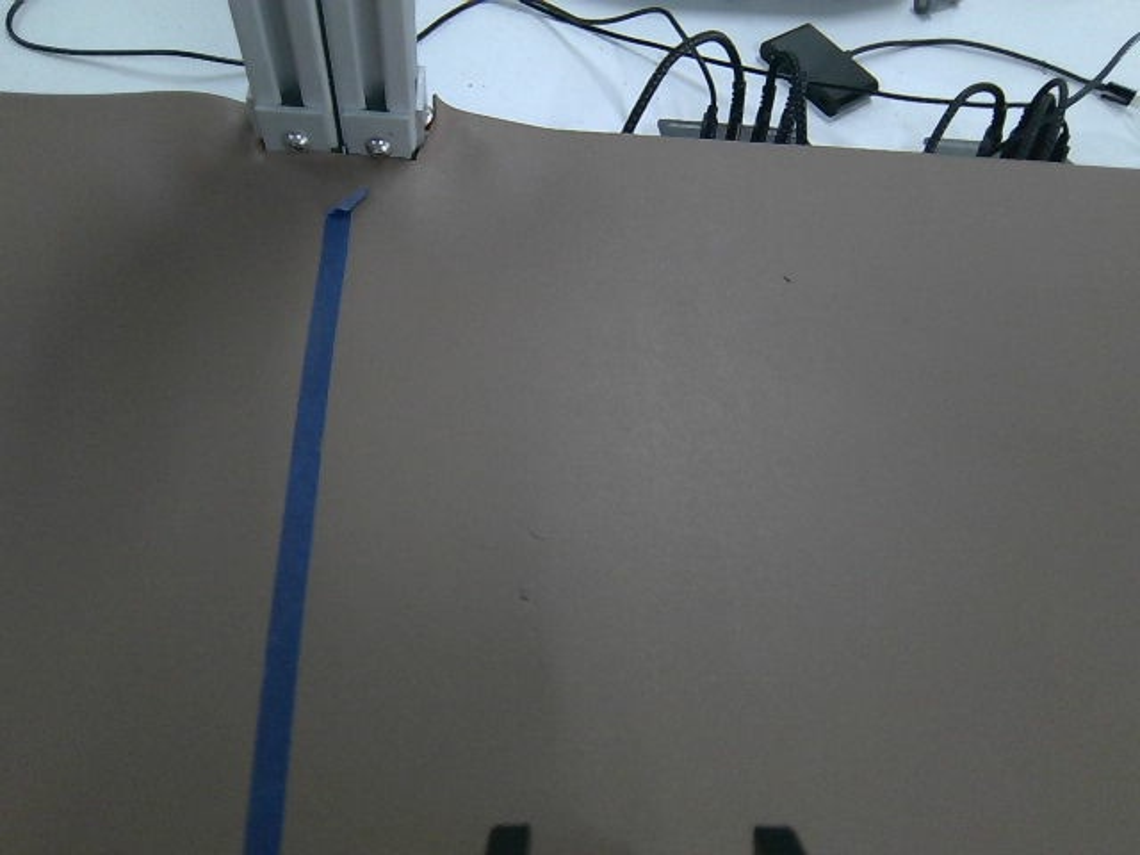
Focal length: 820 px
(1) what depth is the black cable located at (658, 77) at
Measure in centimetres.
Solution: 40.3 centimetres
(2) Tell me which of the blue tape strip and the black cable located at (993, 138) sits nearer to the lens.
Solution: the blue tape strip
